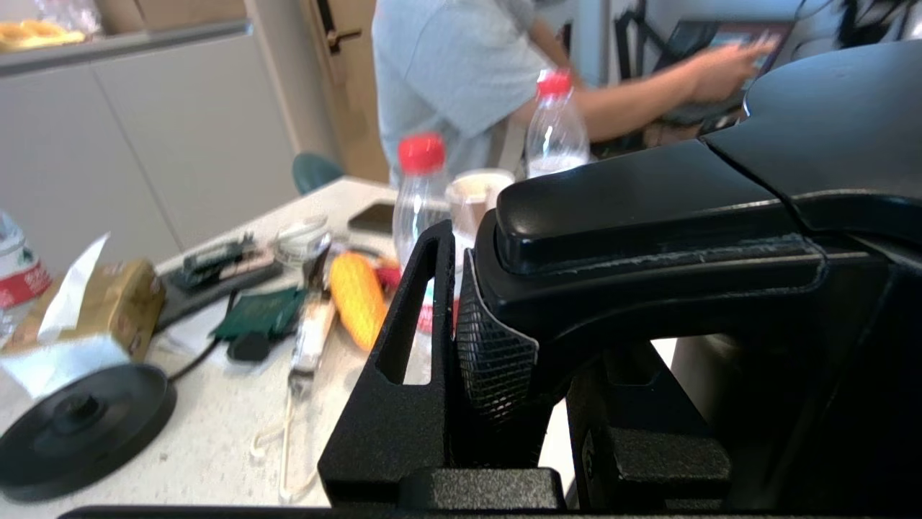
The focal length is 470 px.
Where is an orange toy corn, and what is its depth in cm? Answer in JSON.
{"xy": [354, 280], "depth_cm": 49.4}
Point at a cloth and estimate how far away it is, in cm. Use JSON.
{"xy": [459, 62], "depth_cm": 74.9}
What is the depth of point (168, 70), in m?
1.537
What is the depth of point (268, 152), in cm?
187.4
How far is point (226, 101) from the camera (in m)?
1.706
